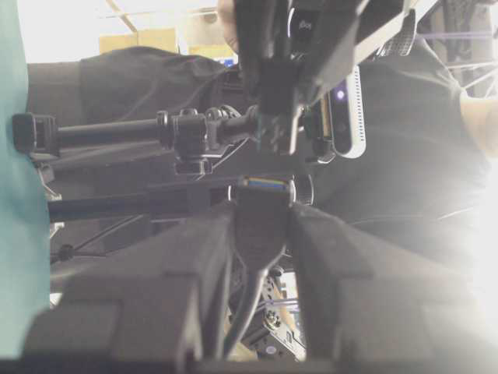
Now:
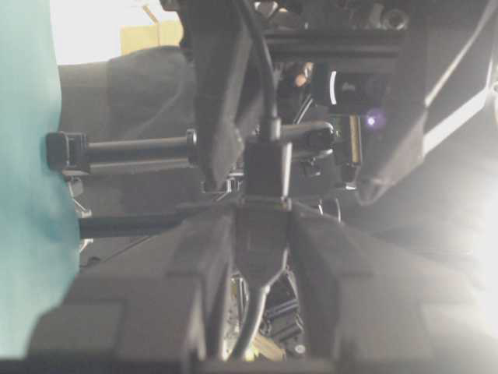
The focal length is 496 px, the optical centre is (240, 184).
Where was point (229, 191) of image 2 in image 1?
[202, 173]
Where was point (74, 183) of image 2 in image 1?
[44, 170]
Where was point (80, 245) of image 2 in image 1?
[50, 230]
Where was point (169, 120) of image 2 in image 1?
[143, 115]
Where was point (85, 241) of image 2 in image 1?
[56, 225]
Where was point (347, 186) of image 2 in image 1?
[319, 160]
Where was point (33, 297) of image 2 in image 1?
[1, 276]
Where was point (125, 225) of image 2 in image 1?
[96, 207]
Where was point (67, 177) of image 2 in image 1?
[36, 162]
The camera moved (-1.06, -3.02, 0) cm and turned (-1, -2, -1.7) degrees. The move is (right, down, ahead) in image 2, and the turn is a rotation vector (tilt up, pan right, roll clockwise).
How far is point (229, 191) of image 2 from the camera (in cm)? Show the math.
Match in image 1: (202, 173)
Lens distortion: small
With the camera's turn undone = (202, 173) rotated by (1, 2, 1.7) degrees = (220, 164)
Disparity in y = 164 - 191 = -27 px
Pixels from centre = 164 - 184 = -20 px
Depth = (focal length * move down - pixels from centre * move ahead) / disparity = (496 * (-3.02) - (-20) * 0) / (-27) = (-1497.92 - 0) / (-27) = -1497.92 / (-27) = 55.5 cm
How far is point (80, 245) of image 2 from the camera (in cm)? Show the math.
Match in image 1: (50, 230)
Lens distortion: small
With the camera's turn undone = (50, 230) rotated by (1, 2, 1.7) degrees = (69, 215)
Disparity in y = 215 - 245 = -30 px
Pixels from centre = 215 - 184 = 31 px
Depth = (focal length * move down - pixels from centre * move ahead) / disparity = (496 * (-3.02) - 31 * 0) / (-30) = (-1497.92 - 0) / (-30) = -1497.92 / (-30) = 49.9 cm
